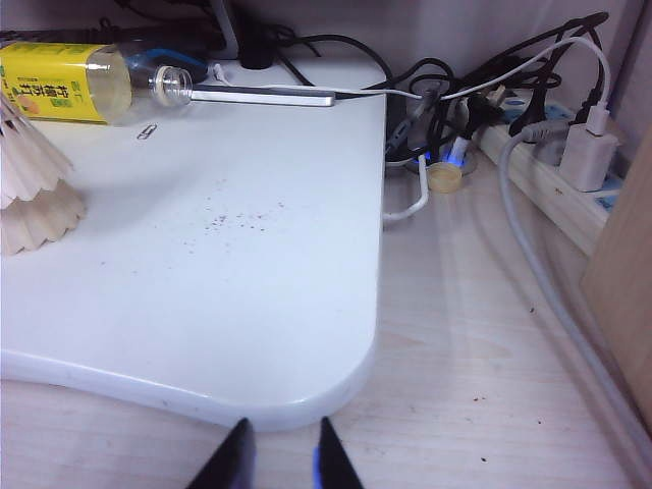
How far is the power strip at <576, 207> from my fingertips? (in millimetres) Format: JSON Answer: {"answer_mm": 322}
